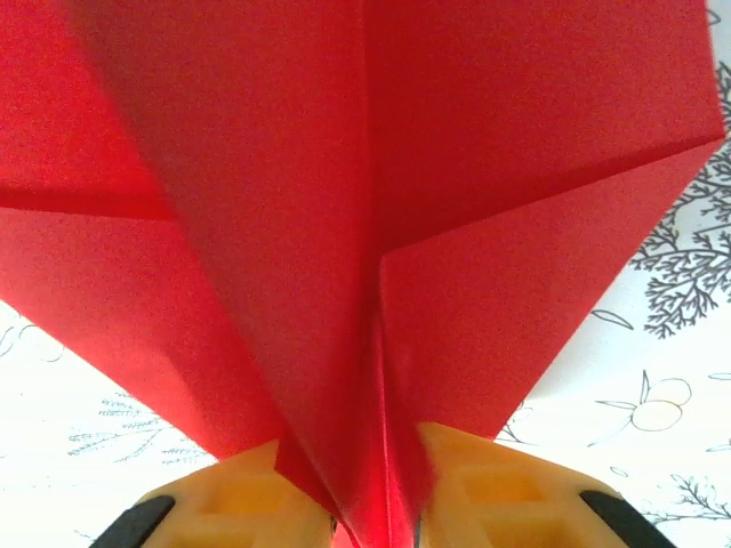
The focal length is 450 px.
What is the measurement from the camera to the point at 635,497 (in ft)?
0.359

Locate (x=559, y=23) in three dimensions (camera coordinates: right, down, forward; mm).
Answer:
(27, -36, 64)

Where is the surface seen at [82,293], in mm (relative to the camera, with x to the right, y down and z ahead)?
(-47, 3, 72)

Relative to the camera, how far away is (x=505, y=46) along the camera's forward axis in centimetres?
6.4

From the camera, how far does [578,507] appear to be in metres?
0.060

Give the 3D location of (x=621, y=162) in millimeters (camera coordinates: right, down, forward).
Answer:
(41, -18, 71)

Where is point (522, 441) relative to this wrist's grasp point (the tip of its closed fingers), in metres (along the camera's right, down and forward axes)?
(0.034, 0.003, 0.009)

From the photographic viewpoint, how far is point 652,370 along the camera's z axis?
0.309ft

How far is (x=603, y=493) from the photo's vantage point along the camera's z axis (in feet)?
0.207

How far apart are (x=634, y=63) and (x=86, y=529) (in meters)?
0.160

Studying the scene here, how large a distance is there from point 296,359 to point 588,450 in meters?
0.079

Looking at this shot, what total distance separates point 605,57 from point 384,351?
0.192 ft

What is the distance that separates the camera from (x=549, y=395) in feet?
0.318

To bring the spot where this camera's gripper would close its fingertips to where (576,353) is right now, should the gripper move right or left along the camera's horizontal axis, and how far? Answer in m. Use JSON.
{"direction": "right", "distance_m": 0.042}

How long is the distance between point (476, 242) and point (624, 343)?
0.043 metres

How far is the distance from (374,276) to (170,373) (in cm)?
4.0

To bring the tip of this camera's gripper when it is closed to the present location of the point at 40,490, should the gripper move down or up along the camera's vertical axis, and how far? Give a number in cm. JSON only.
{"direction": "down", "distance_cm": 1.9}

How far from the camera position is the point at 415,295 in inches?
3.09

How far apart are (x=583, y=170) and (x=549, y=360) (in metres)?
0.038

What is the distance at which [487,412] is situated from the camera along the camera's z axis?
92 millimetres

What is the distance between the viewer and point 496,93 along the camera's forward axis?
0.067 metres

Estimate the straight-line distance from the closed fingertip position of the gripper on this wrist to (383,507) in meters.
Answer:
0.014
